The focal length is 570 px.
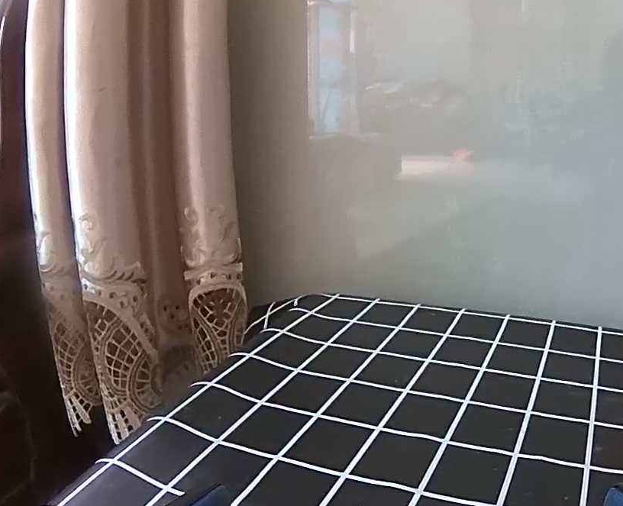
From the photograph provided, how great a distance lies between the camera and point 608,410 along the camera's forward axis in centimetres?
30.3

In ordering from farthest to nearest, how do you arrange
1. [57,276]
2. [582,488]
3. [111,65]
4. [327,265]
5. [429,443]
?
1. [327,265]
2. [57,276]
3. [111,65]
4. [429,443]
5. [582,488]

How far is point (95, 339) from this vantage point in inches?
20.50

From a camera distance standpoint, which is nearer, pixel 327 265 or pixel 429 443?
pixel 429 443

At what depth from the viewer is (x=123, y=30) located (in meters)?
0.48

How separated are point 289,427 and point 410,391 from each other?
8.3 centimetres

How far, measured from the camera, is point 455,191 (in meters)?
0.51

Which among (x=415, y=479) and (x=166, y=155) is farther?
(x=166, y=155)

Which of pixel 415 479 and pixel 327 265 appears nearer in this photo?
pixel 415 479

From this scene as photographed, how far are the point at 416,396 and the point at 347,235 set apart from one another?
25.4cm

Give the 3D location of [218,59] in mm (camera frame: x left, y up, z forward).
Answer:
(93, 184, 518)

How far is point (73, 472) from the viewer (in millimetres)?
619

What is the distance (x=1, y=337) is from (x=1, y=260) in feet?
0.29

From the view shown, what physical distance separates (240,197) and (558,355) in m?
0.37

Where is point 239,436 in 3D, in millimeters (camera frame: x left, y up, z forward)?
(43, -101, 309)

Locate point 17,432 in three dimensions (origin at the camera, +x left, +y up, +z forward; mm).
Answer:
(361, -193, 593)

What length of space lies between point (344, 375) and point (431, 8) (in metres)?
0.34

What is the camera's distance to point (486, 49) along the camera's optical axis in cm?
46.6

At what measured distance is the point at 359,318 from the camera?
18.54 inches

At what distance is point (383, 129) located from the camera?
1.729 ft

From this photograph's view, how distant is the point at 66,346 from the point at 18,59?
0.33 meters

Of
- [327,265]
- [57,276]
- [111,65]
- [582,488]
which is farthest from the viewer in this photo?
[327,265]

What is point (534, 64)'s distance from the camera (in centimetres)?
44.9
